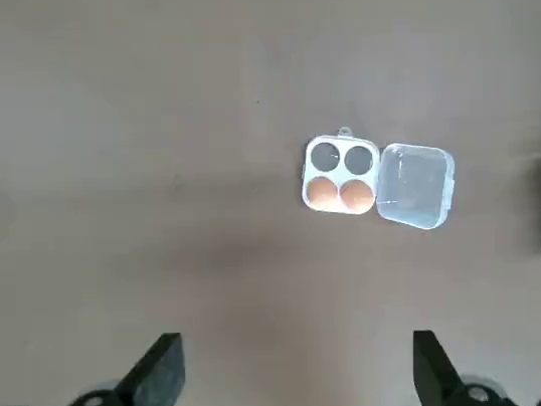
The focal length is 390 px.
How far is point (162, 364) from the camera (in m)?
0.121
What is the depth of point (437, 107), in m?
0.562
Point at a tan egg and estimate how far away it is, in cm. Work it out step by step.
Position in the image: (356, 193)
Edges: (348, 182), (367, 210)
Apparent span = √((367 − 348)² + (210 − 182)²) = 34 px
Actual span ≈ 4.7 cm
Depth = focal length × actual span / apparent span = 390 × 4.7 / 34 = 53.9 cm
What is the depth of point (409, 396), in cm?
62.9
